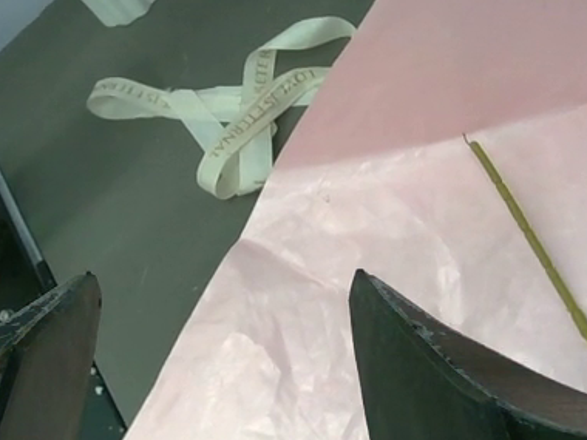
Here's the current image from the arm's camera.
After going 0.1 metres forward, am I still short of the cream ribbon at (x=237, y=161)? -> yes
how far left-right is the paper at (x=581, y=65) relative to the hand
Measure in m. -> Roughly 0.214 metres to the right for the paper at (x=581, y=65).
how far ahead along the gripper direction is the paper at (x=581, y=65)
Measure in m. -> Looks like 0.221 metres.
